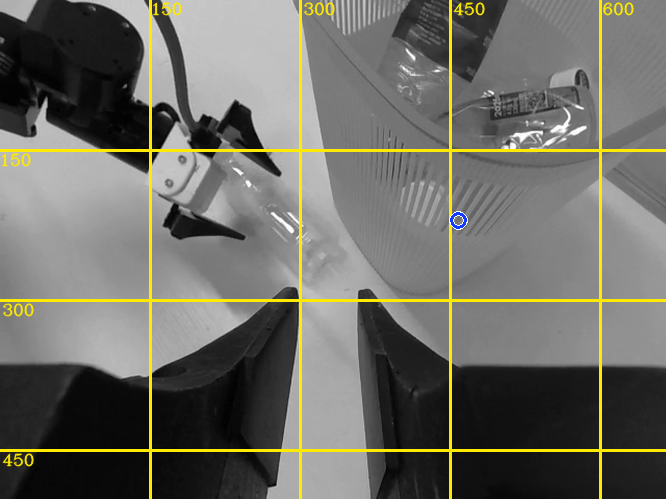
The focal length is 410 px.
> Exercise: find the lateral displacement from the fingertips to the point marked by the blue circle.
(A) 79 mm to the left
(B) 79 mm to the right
B
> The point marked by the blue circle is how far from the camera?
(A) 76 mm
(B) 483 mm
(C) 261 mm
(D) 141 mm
C
